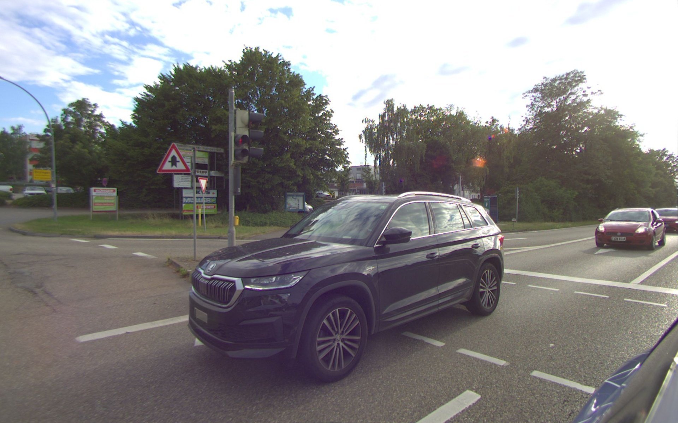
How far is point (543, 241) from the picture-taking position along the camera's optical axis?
14.7m

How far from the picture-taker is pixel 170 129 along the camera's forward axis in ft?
83.4

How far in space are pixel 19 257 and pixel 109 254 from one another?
7.83ft

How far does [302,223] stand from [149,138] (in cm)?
2216

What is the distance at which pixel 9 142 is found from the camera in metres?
74.2

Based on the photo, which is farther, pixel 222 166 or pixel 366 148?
pixel 366 148

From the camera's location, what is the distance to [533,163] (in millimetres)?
42035

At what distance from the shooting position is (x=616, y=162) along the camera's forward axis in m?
44.6

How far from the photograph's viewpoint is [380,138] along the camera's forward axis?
1739 inches

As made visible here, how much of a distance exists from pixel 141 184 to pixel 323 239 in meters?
28.2

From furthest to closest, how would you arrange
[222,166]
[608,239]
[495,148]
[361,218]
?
[495,148] → [222,166] → [608,239] → [361,218]

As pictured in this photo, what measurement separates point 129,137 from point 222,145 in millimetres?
6198

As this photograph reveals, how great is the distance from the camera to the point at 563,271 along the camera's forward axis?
7.83 metres

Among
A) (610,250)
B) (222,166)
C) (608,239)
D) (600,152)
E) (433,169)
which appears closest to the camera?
(610,250)

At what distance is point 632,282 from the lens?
670 cm

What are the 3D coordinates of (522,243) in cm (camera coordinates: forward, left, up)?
(1419, -763, -139)

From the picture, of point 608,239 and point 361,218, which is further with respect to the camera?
point 608,239

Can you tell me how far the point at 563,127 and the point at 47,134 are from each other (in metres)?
57.6

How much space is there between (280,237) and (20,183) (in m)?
97.8

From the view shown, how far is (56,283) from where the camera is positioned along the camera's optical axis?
6.93 meters

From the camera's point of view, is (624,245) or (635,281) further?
(624,245)

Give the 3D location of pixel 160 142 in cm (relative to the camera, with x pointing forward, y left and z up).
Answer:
(2457, 1221, 438)

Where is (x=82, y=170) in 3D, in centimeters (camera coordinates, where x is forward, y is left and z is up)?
(3461, 2489, 348)
